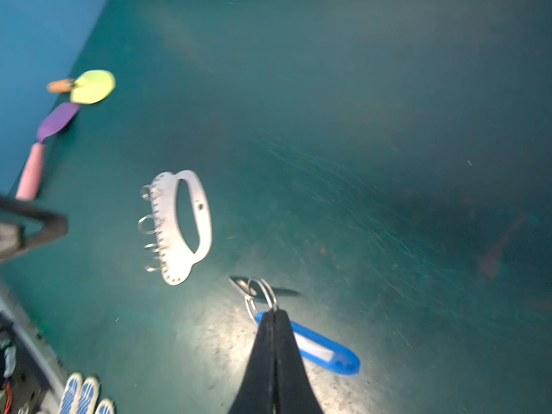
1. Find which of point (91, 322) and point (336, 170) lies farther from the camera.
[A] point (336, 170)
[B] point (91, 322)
[B] point (91, 322)
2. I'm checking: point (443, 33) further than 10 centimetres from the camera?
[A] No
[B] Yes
[B] Yes
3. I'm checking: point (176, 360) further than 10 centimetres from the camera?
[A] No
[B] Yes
[B] Yes
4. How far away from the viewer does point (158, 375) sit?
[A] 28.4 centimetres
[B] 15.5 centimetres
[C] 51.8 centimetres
[A] 28.4 centimetres
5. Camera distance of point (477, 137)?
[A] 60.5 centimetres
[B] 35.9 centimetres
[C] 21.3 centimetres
[C] 21.3 centimetres
